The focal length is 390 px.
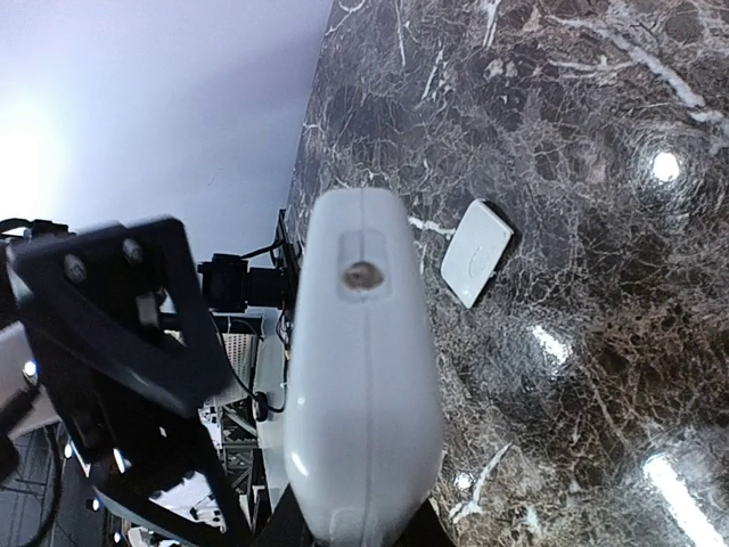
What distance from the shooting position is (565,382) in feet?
0.45

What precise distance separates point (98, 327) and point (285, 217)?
64.4 centimetres

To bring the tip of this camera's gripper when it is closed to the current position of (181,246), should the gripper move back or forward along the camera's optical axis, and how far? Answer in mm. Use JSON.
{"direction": "forward", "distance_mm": 31}

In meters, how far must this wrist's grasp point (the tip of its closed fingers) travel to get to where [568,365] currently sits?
0.10

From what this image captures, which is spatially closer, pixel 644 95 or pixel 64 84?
pixel 644 95

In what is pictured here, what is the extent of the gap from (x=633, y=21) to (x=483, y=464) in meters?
0.21

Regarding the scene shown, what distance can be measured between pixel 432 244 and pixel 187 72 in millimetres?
571

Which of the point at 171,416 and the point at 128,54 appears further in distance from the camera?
the point at 128,54

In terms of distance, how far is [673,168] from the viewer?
9.5 centimetres

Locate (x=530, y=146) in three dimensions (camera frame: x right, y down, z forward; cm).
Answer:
(8.2, -5.9, 16.1)

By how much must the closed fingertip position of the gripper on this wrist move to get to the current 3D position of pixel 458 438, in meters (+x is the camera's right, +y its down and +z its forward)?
(0.057, 0.038, 0.104)

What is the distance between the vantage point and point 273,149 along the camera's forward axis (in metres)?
0.69

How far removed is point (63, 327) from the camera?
8.7 cm

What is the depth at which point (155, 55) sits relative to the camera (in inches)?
21.09

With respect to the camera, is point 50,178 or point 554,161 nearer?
point 554,161

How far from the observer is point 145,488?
14.1 centimetres

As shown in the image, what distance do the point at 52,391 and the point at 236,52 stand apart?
0.63 metres

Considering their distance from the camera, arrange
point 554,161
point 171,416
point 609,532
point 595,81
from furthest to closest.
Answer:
point 171,416, point 554,161, point 595,81, point 609,532

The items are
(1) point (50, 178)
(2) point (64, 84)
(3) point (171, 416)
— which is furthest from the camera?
(1) point (50, 178)

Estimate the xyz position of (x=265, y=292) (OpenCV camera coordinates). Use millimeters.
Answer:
(-136, 28, 596)

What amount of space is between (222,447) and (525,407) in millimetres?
3629

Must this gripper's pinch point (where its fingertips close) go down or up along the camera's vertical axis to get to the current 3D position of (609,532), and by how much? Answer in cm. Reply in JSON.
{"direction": "down", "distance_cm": 4.3}

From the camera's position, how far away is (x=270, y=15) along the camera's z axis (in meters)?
0.55

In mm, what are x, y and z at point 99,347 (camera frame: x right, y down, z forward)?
(-66, 19, 86)

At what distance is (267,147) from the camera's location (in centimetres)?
67.9

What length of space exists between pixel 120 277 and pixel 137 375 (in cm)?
4.5

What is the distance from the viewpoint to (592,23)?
11.9 centimetres
